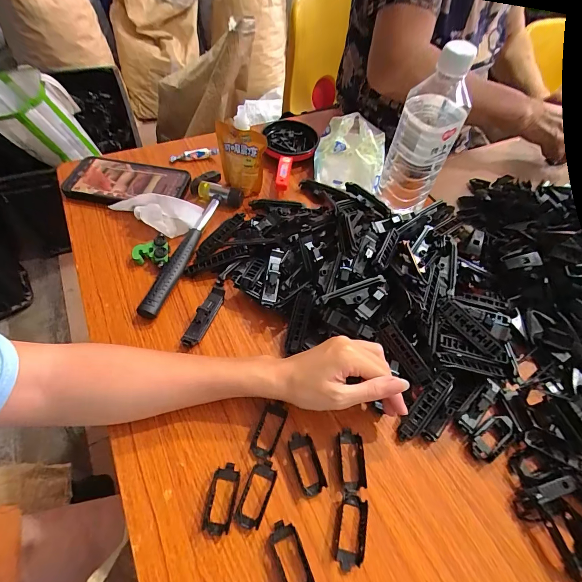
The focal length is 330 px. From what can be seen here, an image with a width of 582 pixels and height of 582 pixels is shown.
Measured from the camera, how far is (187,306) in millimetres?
384

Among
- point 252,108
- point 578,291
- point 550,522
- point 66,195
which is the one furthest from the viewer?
point 252,108

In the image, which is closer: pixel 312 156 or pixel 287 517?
pixel 287 517

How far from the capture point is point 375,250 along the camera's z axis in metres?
0.372

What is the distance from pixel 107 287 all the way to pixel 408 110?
394 millimetres

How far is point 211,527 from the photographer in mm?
267

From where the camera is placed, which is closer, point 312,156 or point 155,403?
point 155,403

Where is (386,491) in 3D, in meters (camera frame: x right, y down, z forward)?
(0.083, 0.176, 0.291)

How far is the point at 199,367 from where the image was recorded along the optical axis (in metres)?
0.298

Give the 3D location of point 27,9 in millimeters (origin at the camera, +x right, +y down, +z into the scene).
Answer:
(-993, -1061, 1249)

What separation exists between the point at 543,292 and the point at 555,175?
1.041ft

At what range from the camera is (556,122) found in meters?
0.513

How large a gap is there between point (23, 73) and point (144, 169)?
78.0cm

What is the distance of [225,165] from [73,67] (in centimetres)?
124.9

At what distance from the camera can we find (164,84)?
1325 mm

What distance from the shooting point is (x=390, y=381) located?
0.905 ft

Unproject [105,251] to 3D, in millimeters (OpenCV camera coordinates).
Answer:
(-236, -51, 422)

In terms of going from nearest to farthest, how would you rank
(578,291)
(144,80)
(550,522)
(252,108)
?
1. (550,522)
2. (578,291)
3. (252,108)
4. (144,80)

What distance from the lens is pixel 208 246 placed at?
1.364ft

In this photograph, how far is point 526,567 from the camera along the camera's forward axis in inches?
10.66

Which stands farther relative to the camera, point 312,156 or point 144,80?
point 144,80

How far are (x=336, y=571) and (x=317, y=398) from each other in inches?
5.13

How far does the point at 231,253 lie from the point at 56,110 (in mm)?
887
